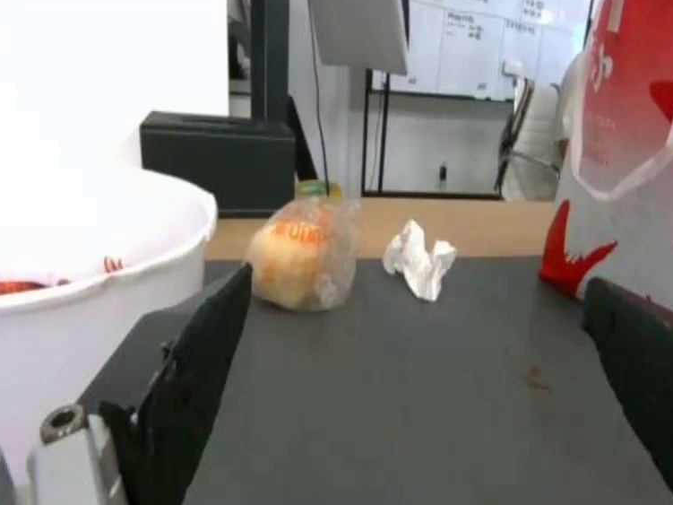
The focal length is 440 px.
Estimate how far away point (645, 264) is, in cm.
39.7
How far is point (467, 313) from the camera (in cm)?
45.1
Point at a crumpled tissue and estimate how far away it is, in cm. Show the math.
Position in the image: (420, 258)
Edge pixels: (390, 242), (443, 277)
Span in pixels = sqrt((443 - 390)**2 + (277 - 242)**2) = 64 px
Actual span ~ 6.9 cm
Depth = focal length * actual span / span in pixels = 440 * 6.9 / 64 = 47.4 cm
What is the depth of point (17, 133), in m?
0.634
